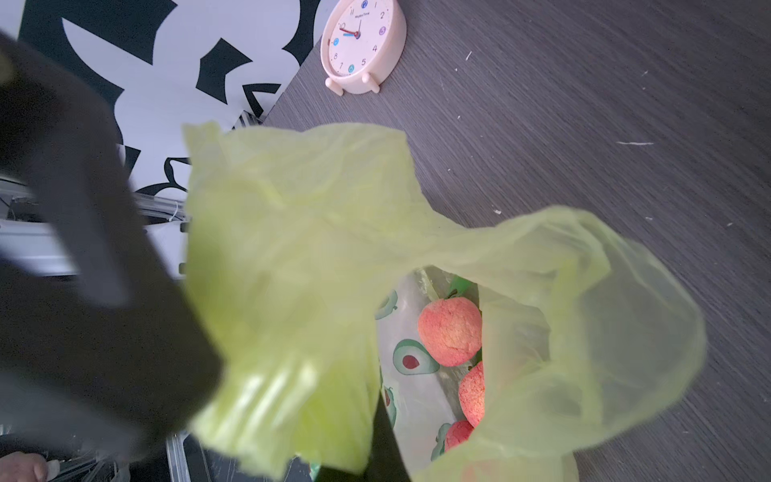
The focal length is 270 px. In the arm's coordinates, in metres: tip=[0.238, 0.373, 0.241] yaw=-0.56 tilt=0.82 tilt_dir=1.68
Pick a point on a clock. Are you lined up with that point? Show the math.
Clock: at (365, 31)
Going straight down, the gripper lands at: (373, 397)
Error right in the image ≈ -0.129 m
Error up in the image ≈ 0.350 m
Image right, in the arm's axes = (cos(yaw), sin(yaw)) = (cos(-0.56), sin(-0.56)) = (0.847, -0.531)
Image up, in the arm's axes = (-sin(yaw), cos(yaw)) = (0.531, 0.847)
Move = error right · image right + error up · image up = -0.129 · (0.847, -0.531) + 0.350 · (0.531, 0.847) = (0.077, 0.365) m
Goal = tip + move = (0.238, 0.373) + (0.077, 0.365) = (0.315, 0.738) m
Distance to move = √(0.077² + 0.365²) = 0.373 m
Lined up (within 0.02 m)? 0.373 ≥ 0.02, so no
